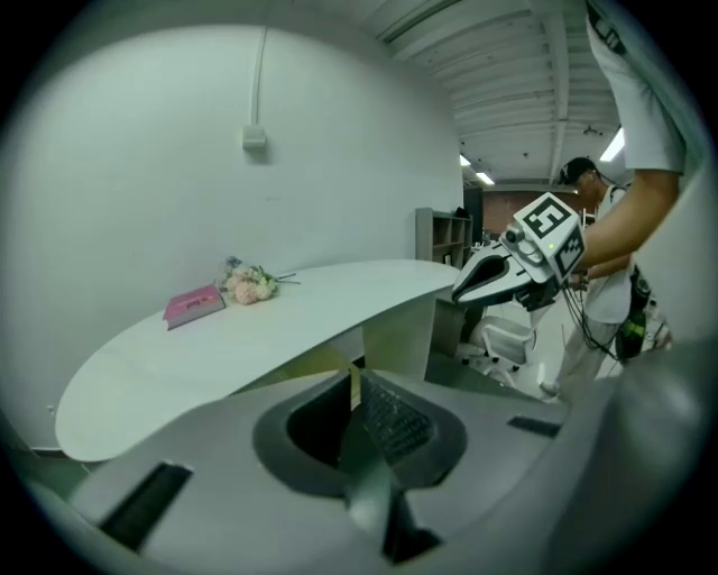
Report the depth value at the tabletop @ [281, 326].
about 0.289 meters

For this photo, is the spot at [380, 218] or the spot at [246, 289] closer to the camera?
the spot at [246, 289]

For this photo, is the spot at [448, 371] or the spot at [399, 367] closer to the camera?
the spot at [399, 367]

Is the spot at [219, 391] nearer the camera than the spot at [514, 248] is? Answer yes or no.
yes

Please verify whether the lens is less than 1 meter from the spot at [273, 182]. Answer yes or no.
yes

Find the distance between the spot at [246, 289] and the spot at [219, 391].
about 0.288 meters

